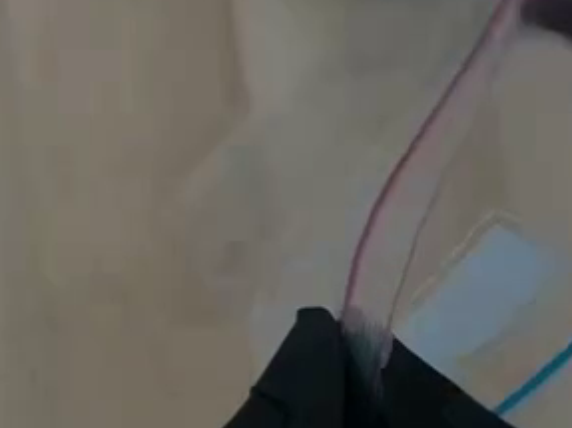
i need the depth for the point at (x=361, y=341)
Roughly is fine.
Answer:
From the viewpoint of this photo, the point at (x=361, y=341) is 9cm away.
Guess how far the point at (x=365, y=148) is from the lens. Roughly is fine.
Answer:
Along the camera's viewing axis, the point at (x=365, y=148) is 23cm out.
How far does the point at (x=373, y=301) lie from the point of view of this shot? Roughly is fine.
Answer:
The camera sees the point at (x=373, y=301) at a depth of 23cm.
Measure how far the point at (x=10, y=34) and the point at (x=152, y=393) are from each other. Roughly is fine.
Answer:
Measured in 3D, the distance from the point at (x=10, y=34) to the point at (x=152, y=393) is 14cm.
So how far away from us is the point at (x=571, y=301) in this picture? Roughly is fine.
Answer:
The camera sees the point at (x=571, y=301) at a depth of 22cm.
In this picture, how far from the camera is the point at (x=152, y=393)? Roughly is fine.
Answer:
The image puts the point at (x=152, y=393) at a depth of 23cm.
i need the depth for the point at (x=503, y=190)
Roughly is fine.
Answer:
The distance from the camera to the point at (x=503, y=190) is 23cm.
